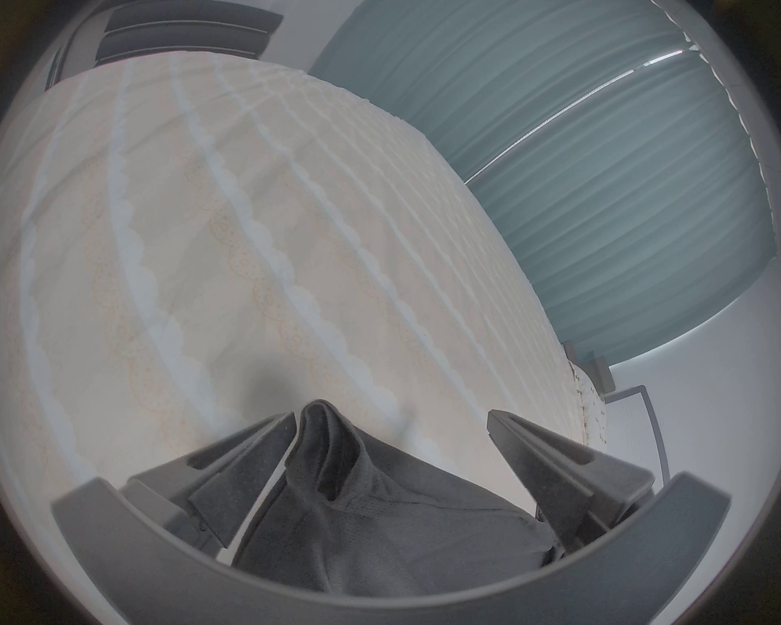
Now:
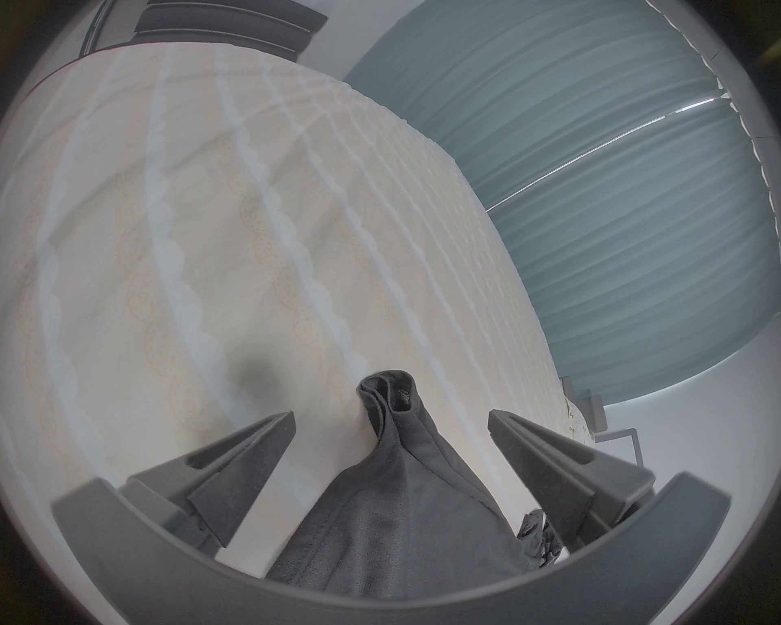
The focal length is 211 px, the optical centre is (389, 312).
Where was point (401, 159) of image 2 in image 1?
[361, 128]
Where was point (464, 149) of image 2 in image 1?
[437, 123]
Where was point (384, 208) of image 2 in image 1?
[338, 166]
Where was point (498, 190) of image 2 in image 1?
[478, 158]
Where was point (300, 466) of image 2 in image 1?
[232, 400]
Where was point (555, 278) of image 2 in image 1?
[544, 242]
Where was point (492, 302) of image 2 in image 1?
[473, 258]
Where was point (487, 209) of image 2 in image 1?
[466, 180]
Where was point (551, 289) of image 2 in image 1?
[542, 253]
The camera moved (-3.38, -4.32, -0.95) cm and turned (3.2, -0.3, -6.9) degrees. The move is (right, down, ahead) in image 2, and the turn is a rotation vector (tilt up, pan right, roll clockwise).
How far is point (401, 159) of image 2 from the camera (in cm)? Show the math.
In image 1: (361, 128)
Lens distortion: too large to triangulate
Depth ≈ 35.7 cm
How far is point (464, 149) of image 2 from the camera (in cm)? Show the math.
In image 1: (437, 123)
Lens distortion: too large to triangulate
Depth ≈ 106.7 cm
